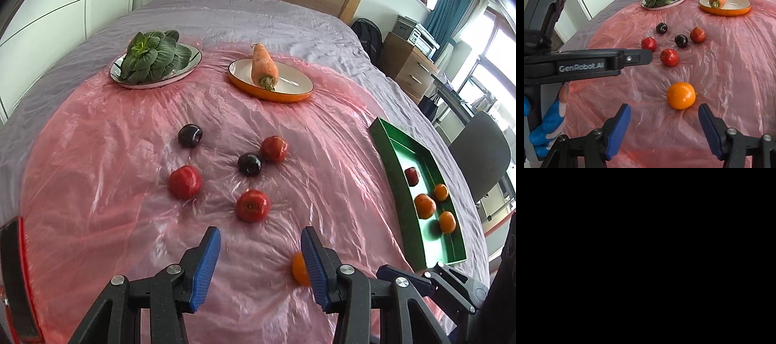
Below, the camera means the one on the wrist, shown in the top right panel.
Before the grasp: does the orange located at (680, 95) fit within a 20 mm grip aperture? no
